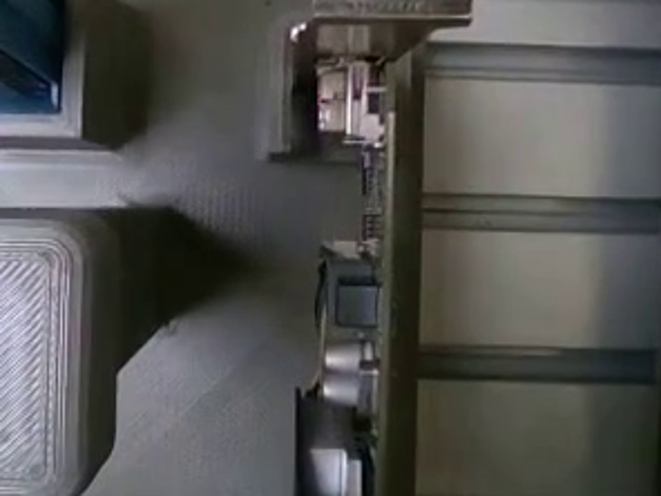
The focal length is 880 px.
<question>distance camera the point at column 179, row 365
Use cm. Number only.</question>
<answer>22.6</answer>
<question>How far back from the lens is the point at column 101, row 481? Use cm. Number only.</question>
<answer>22.5</answer>
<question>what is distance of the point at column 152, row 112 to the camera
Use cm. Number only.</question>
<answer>22.3</answer>
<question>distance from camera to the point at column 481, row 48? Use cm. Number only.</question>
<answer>23.3</answer>
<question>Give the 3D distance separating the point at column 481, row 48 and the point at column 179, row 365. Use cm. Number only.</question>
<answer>11.4</answer>
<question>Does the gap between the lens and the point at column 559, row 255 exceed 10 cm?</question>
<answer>Yes</answer>
